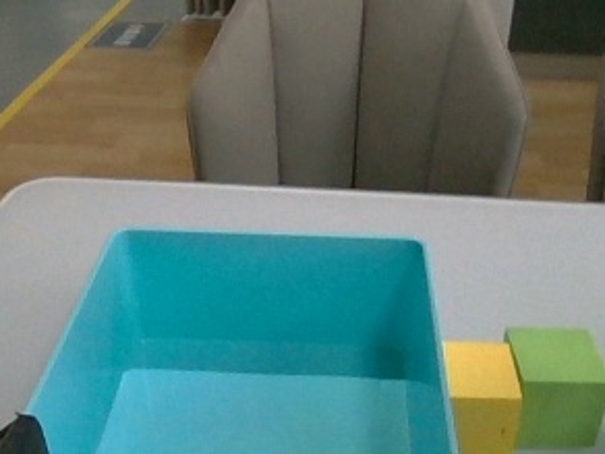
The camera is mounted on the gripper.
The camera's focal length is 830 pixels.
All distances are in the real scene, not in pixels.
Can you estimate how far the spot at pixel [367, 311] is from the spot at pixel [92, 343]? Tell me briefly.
About 21.3 cm.

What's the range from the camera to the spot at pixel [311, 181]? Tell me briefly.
Around 113.5 cm.

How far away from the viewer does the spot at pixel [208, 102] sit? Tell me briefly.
Close to 106.7 cm.

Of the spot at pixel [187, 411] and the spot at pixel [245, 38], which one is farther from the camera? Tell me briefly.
The spot at pixel [245, 38] is the farther one.

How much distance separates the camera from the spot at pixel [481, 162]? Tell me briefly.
Around 106.9 cm.

